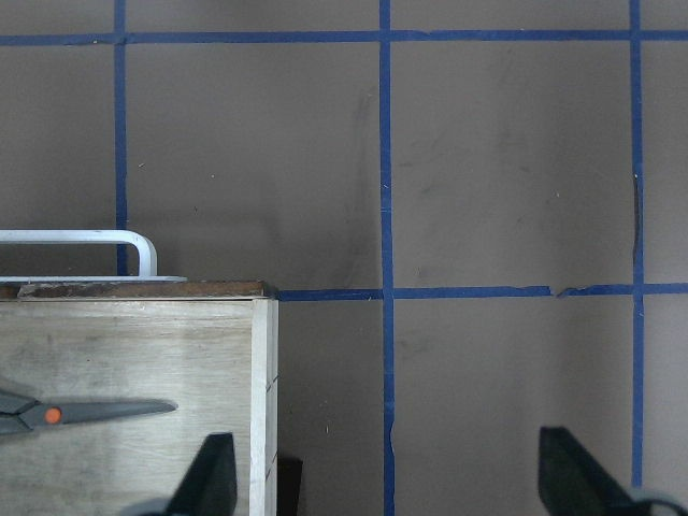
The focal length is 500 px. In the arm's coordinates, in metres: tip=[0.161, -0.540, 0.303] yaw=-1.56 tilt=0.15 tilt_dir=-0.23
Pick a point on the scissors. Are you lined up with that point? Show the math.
Scissors: pixel (23, 414)
Where the gripper would land: (351, 335)
Error right in the picture ≈ -0.227 m
Error up in the picture ≈ -0.036 m
Picture right, in the arm's axes = (cos(yaw), sin(yaw)) = (cos(-1.56), sin(-1.56)) = (0.011, -1.000)
Picture up, in the arm's axes = (-sin(yaw), cos(yaw)) = (1.000, 0.011)
Move = error right · picture right + error up · picture up = -0.227 · (0.011, -1.000) + (-0.036) · (1.000, 0.011) = (-0.038, 0.227) m
New position = tip + move = (0.161, -0.540) + (-0.038, 0.227) = (0.123, -0.313) m
Length of the move = √((-0.038)² + 0.227²) = 0.230 m
Lined up (within 0.02 m)? 0.230 ≥ 0.02, so no
